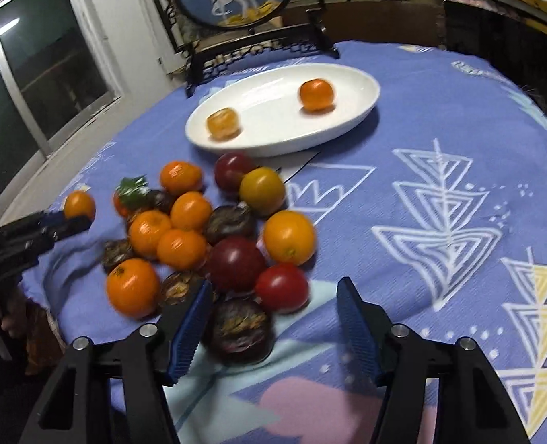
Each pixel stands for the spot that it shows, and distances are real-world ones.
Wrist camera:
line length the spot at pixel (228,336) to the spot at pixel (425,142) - 26 cm
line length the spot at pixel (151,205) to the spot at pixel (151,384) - 19 cm
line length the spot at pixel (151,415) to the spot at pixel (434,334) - 14 cm
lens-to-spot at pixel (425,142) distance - 22 cm
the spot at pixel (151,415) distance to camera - 4 cm
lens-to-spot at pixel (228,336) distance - 12 cm
